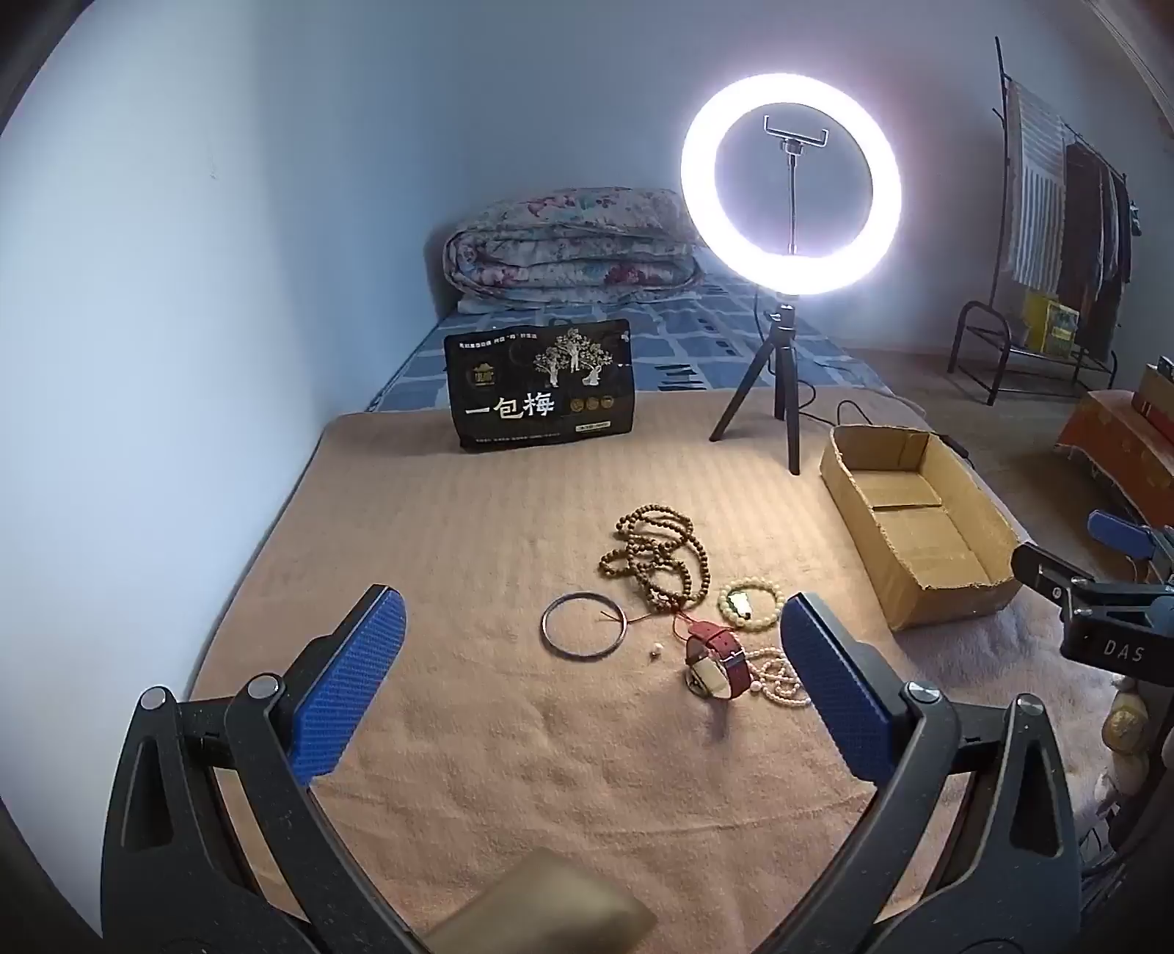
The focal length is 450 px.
Operator: A rangefinder aimed at the red-strapped watch at (706,643) accidentally measured the tripod at (780,339) instead. Is the resulting reading for the red-strapped watch at (706,643) too low or too high? Format: JSON
Robot: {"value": "too high"}
Operator: If the camera turned away from the tripod at (780,339) by mistake, from which edge of the view would the tripod at (780,339) leave, left or right? Format: JSON
Robot: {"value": "right"}
Operator: Want the tripod at (780,339) farther from the image centre? Push it from which side, left or right? Format: JSON
Robot: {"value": "left"}
Operator: If a flash went off at the camera, which object would its light reach last, the tripod at (780,339) or the red-strapped watch at (706,643)? Format: JSON
Robot: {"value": "the tripod"}
